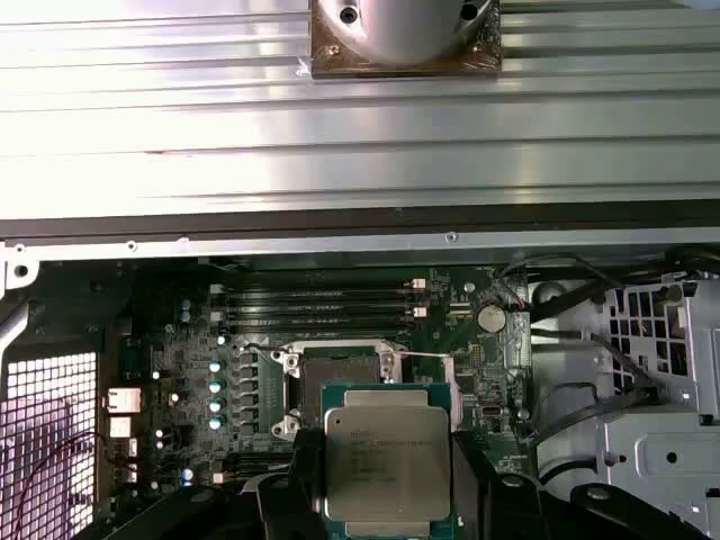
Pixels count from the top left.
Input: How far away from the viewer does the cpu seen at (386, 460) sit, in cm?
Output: 15.1 centimetres
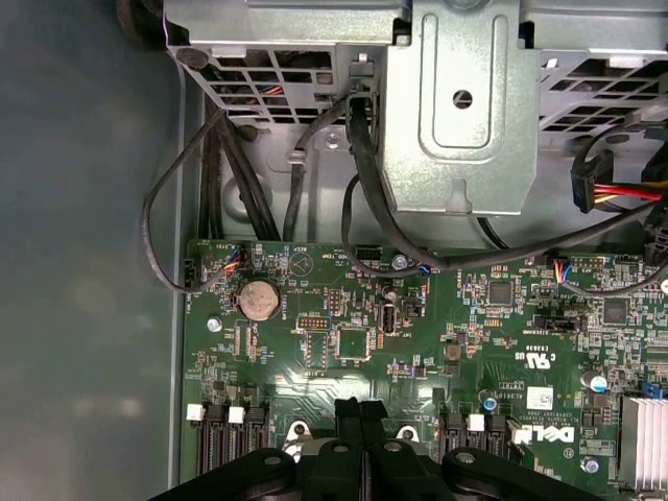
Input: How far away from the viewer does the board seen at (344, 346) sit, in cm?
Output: 21.2 centimetres
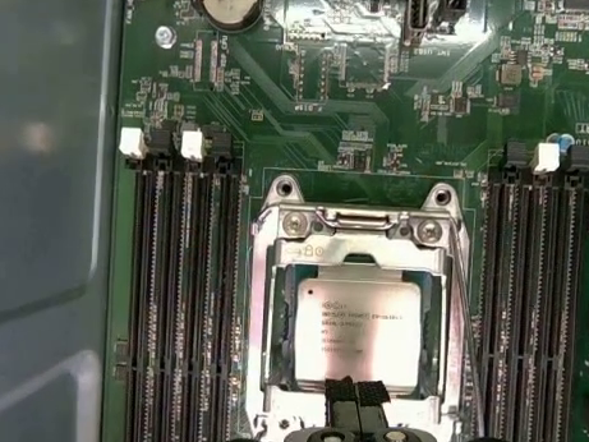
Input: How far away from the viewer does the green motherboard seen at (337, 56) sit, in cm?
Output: 17.7 centimetres
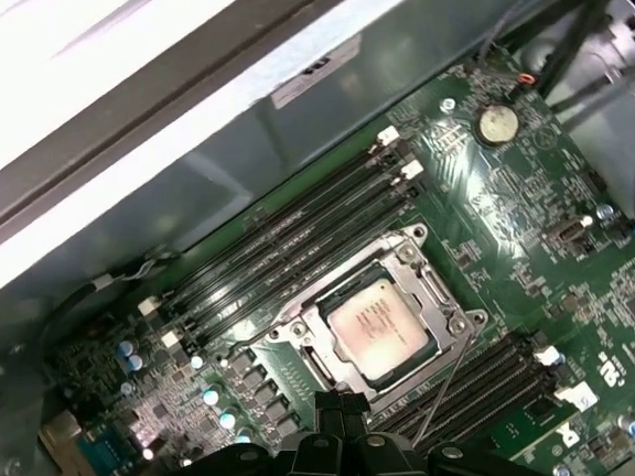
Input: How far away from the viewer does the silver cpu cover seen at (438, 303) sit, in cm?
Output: 22.7 centimetres
